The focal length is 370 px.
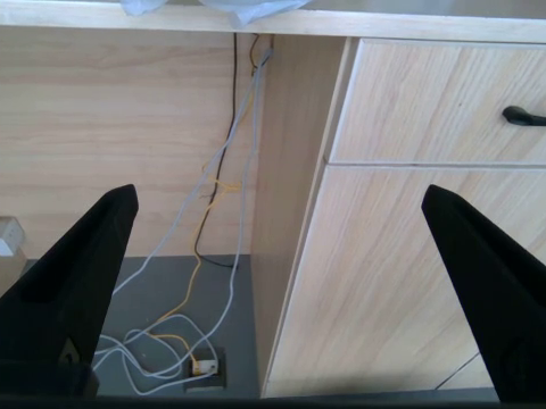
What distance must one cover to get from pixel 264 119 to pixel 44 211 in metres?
0.689

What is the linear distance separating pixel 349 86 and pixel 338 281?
0.294 meters

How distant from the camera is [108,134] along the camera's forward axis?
892 millimetres

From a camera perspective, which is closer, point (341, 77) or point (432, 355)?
point (341, 77)

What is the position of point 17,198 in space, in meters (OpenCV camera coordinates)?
(-0.690, -0.017, 1.007)

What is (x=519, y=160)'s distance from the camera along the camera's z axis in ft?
1.327

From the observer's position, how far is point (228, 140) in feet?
3.034

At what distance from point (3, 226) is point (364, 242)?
3.325ft

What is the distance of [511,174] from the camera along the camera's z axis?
0.418 metres

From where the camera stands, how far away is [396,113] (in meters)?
0.345

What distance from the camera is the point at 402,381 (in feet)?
2.737

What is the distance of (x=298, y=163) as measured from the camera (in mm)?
473

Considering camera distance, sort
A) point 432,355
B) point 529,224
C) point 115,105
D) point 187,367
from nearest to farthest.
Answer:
point 529,224 < point 432,355 < point 115,105 < point 187,367

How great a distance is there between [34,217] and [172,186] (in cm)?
41.8

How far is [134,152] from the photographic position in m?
0.935

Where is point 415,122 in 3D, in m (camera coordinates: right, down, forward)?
(0.129, -0.074, 0.355)

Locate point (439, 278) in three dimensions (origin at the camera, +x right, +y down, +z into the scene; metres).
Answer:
(0.236, 0.106, 0.554)

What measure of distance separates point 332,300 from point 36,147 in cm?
78.4

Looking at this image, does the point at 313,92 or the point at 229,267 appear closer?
the point at 313,92

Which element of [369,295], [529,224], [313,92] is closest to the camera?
[313,92]

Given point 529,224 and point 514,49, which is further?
point 529,224

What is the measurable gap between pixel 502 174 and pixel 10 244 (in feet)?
3.820

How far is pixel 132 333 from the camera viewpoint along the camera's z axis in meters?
1.069
